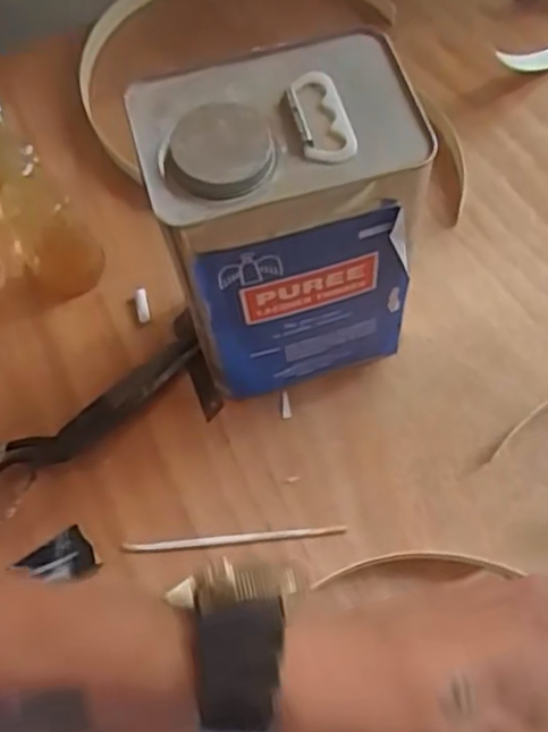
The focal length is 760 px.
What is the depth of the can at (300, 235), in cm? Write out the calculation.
Endpoints: (265, 54), (338, 370)
Actual size: about 22.3 cm
Apparent size = sqrt((338 - 265)^2 + (370 - 54)^2) = 324 px
Depth = focal length * actual size / apparent size = 760 * 22.3 / 324 = 52.3 cm
